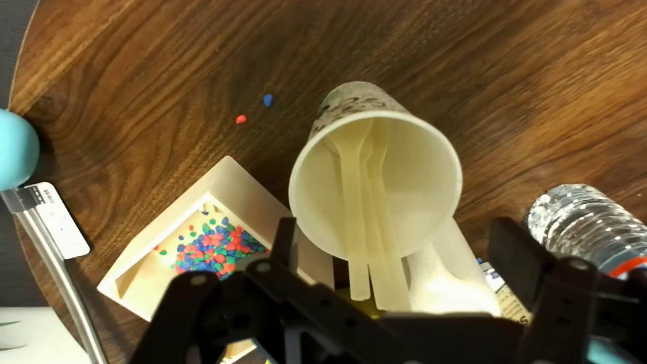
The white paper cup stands 0.115 metres high.
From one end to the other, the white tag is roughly 0.072 metres.
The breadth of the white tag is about 0.025 metres.
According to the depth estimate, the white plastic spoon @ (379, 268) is 0.198 metres from the camera.
